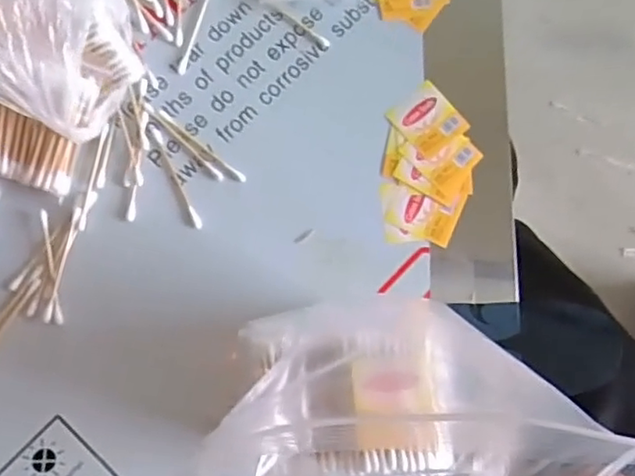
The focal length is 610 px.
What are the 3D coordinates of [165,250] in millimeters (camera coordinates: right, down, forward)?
(-96, 8, 392)

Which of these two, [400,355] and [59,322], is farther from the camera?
[59,322]

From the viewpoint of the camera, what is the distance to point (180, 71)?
1.349ft

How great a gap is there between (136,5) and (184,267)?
0.178m

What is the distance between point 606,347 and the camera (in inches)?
15.42

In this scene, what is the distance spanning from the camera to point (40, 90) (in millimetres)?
335

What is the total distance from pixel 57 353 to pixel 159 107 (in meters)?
0.168

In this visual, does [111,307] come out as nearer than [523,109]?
Yes

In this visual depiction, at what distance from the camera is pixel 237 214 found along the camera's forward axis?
398mm

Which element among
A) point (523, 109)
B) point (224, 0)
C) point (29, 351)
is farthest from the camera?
point (523, 109)

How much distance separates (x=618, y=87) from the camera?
3.057 feet

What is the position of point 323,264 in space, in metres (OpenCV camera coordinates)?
(0.004, 0.017, 0.393)

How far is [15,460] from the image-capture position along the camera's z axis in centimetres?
37.3

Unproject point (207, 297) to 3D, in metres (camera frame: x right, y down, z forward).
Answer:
(-0.069, 0.038, 0.388)

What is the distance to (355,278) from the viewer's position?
0.391 meters

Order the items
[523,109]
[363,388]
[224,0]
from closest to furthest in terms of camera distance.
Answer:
[363,388] < [224,0] < [523,109]

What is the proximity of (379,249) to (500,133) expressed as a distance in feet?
0.375

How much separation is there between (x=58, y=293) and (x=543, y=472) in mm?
309

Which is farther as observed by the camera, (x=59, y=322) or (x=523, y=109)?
(x=523, y=109)

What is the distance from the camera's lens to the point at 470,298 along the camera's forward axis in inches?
15.52

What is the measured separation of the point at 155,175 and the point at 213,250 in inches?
2.42

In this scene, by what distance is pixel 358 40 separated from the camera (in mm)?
418
